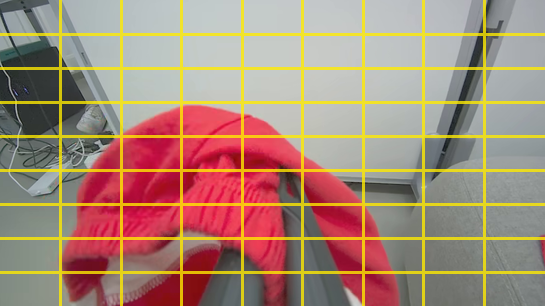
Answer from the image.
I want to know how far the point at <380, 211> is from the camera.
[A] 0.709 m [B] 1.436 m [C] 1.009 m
[A] 0.709 m
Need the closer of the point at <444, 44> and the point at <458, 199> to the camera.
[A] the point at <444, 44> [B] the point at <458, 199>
[B] the point at <458, 199>
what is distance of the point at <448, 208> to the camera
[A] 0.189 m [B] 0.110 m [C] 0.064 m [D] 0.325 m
[D] 0.325 m
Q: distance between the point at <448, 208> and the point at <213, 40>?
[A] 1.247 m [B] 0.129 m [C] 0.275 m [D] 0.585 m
[D] 0.585 m
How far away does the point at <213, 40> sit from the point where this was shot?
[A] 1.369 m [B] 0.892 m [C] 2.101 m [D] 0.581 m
[D] 0.581 m
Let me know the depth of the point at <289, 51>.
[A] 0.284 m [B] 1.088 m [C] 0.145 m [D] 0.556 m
[D] 0.556 m
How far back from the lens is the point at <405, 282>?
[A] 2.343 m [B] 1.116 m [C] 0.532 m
[C] 0.532 m
